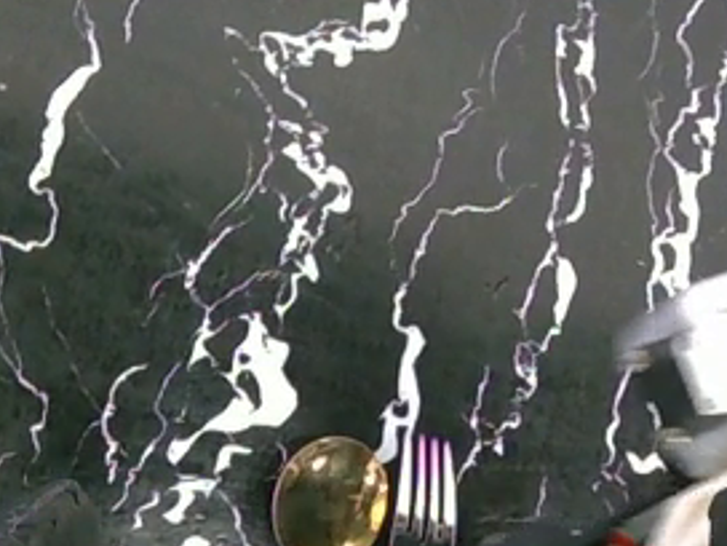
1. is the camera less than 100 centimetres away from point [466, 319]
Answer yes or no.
Yes.
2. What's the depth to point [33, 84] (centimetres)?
36.0 centimetres.
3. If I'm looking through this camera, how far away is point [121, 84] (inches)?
14.6 inches.
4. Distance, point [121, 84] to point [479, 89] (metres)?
0.139 metres.
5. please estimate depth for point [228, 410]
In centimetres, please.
35.8 centimetres.
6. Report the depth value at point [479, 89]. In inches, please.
16.6 inches.
